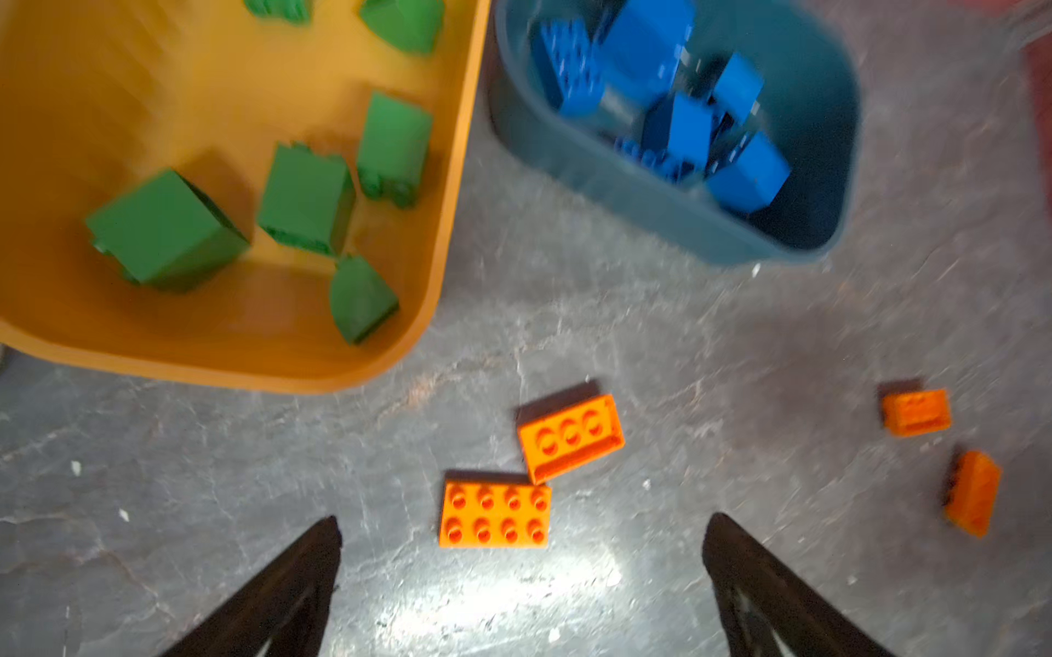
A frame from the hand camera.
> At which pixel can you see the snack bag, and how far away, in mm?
No snack bag in this image.
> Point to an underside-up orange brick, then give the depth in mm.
569,438, 234 mm
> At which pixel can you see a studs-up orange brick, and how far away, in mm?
493,515, 214 mm
